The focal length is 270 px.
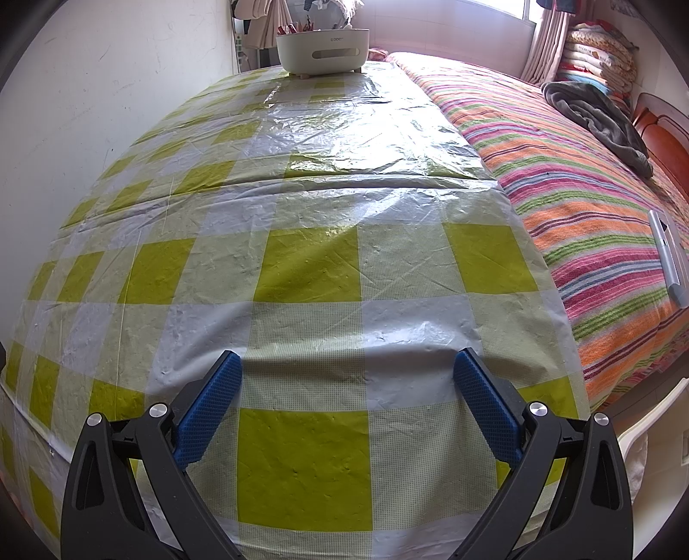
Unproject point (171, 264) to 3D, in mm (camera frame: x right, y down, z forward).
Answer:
(-117, -12, 150)

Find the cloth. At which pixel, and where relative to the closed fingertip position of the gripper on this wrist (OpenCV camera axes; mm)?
(302, 259), offset (-26, -49, 20)

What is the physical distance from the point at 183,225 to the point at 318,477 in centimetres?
18.8

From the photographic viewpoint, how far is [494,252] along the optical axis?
15.0 centimetres

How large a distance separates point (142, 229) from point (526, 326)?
0.286m

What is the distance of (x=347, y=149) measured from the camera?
227 mm

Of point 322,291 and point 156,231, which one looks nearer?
point 322,291

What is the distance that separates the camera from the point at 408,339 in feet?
0.390

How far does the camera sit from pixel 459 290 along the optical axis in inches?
5.28

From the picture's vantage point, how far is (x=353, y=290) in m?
0.135

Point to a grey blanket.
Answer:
[599, 116]

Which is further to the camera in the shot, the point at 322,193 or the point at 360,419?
the point at 322,193

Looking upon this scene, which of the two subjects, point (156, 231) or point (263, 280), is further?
point (156, 231)

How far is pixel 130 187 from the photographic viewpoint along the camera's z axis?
22.4 cm

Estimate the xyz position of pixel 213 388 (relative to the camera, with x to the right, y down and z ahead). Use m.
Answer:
(-0.049, 0.039, 0.082)

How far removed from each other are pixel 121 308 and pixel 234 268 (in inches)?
3.59

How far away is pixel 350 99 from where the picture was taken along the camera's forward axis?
33.2cm

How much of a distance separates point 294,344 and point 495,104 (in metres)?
0.553

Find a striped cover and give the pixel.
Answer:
[581,194]

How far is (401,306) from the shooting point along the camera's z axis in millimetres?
130
